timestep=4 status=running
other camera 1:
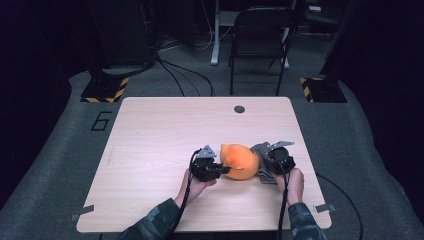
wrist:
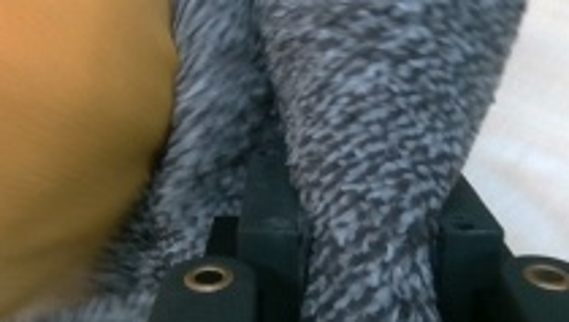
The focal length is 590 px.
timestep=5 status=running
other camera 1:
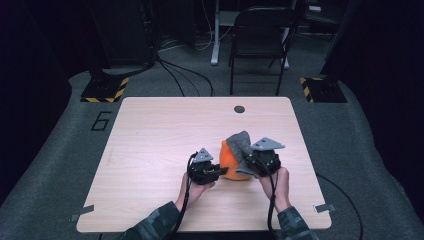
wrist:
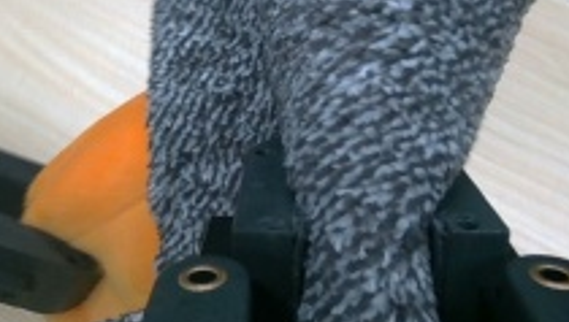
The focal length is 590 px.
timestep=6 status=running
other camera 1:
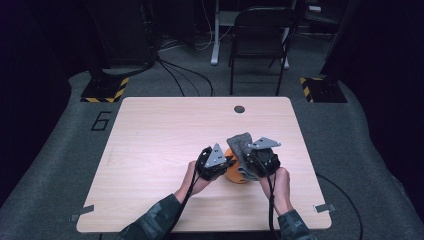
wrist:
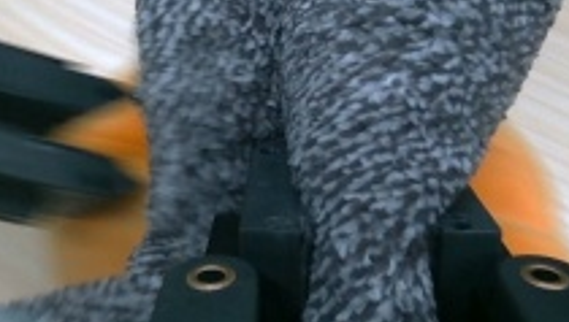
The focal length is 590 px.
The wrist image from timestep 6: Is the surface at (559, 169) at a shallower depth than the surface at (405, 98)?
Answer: no
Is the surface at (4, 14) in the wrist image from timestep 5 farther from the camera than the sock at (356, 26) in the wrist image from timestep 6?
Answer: yes
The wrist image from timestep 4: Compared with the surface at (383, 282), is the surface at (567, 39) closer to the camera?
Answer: no
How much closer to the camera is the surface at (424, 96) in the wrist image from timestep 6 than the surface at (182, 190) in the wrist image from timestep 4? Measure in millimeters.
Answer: 25 mm
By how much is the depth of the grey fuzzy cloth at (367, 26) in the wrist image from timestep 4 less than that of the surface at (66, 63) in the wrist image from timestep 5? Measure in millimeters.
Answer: 216 mm
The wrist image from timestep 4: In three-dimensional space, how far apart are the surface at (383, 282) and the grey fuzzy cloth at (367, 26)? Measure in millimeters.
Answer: 36 mm
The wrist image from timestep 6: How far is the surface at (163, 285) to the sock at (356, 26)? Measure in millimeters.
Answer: 42 mm
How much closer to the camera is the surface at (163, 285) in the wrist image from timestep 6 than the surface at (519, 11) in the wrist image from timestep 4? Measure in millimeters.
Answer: 22 mm
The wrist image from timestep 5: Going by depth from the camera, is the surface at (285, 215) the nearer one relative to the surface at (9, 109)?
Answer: yes
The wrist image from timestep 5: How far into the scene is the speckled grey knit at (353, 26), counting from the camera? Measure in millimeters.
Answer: 84 mm
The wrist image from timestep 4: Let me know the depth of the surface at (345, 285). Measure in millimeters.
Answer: 75 mm
